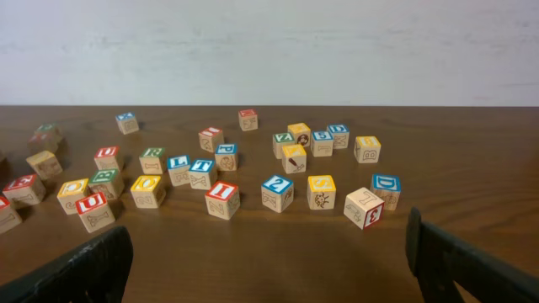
Question: In a sideways sweep starting at the far right edge of the camera view, does the gripper line up with the butterfly cube near x=223, y=194 before or after its current spot?
Answer: after

Question: From the camera's view, which way should the butterfly cube near x=223, y=194 be slid if it is meant to get closer to the yellow-topped cube near x=321, y=184 sideways: left or right?
Answer: right

